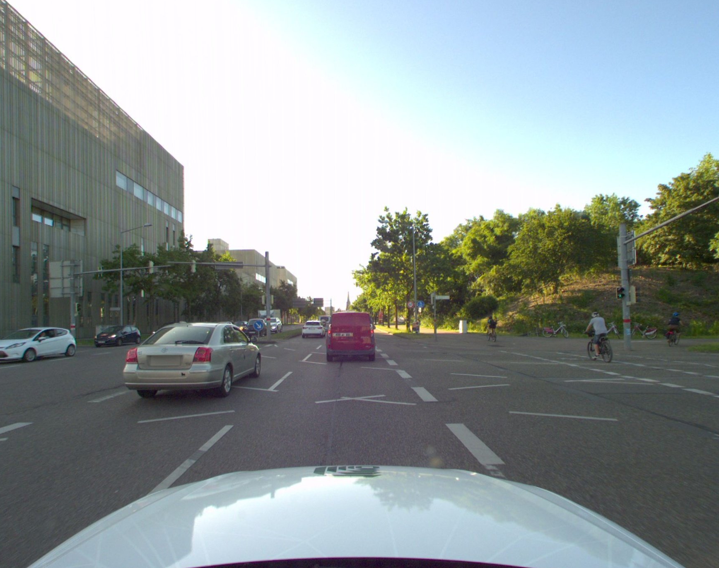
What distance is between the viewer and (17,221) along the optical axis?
32111 millimetres

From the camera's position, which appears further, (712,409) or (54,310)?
(54,310)

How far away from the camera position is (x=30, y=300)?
32.6 metres

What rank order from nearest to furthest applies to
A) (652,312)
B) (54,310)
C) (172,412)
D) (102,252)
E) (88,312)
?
(172,412), (652,312), (54,310), (88,312), (102,252)

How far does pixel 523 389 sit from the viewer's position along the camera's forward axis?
813cm

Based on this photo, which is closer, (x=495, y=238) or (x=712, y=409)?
(x=712, y=409)

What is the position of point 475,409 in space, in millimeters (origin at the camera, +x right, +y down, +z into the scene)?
(1823, 1968, 6330)

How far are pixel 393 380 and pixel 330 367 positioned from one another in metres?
3.18

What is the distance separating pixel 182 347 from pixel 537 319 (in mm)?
32866

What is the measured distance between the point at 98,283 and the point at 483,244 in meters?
44.6

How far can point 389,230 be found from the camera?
38.7 metres

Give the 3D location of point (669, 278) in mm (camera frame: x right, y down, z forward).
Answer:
(26527, -366, 35826)

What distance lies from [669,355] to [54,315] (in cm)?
4443

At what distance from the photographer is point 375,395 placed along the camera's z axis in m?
7.55

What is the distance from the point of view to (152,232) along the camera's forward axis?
179ft

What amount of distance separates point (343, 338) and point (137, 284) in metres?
34.4

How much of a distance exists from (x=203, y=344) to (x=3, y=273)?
34323 millimetres

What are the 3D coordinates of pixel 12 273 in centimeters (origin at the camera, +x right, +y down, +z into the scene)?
(-2821, -88, 3152)

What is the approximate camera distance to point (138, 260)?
41124 mm

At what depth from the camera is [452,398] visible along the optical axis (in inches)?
281

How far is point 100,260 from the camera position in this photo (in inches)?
1419

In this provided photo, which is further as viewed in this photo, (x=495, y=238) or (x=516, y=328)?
(x=495, y=238)

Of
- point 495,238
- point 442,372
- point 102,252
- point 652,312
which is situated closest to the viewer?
point 442,372
